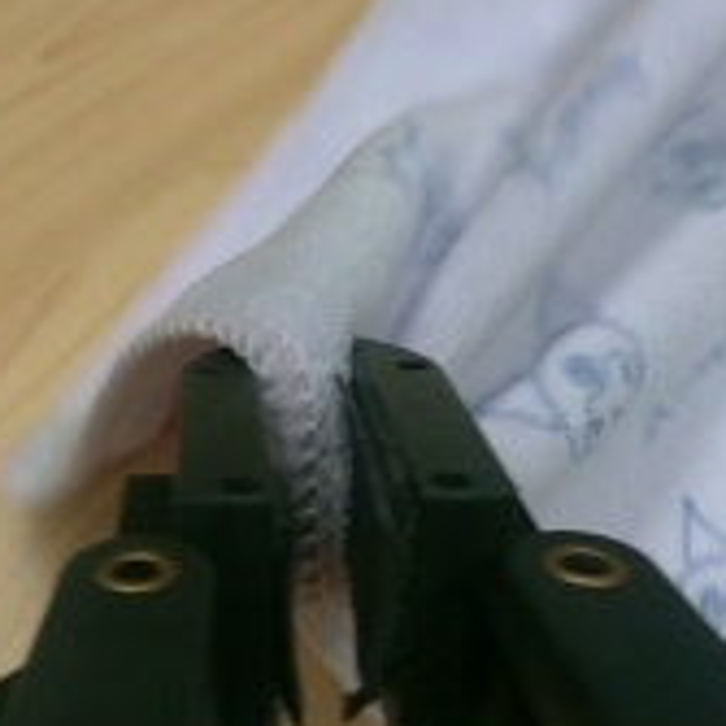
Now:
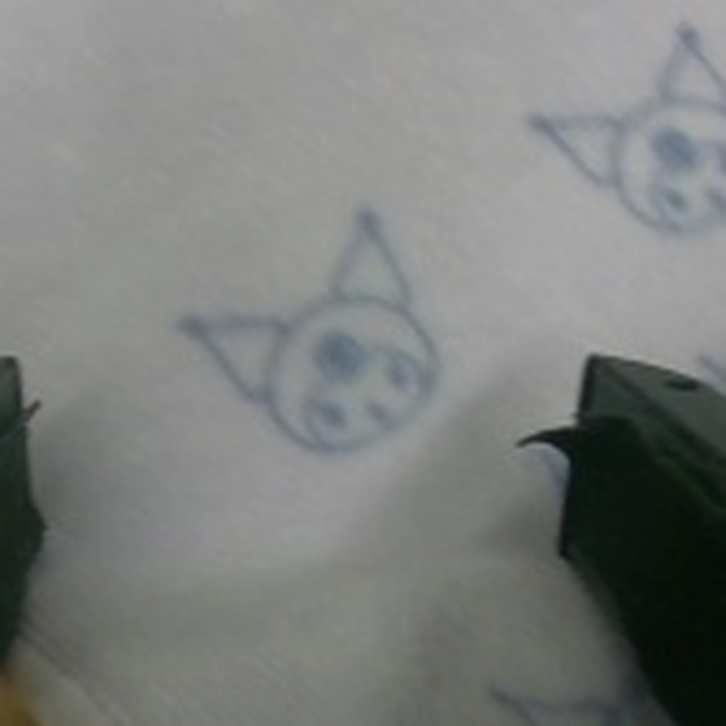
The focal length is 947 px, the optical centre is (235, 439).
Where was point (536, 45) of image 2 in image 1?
[259, 158]
